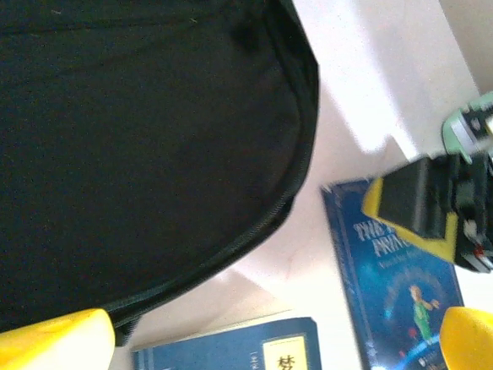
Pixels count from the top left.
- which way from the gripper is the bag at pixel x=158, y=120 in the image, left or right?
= left
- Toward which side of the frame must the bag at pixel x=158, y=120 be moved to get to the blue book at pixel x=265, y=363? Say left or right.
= right
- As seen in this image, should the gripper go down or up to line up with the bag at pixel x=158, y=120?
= up
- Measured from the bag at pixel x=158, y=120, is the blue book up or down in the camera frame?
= down
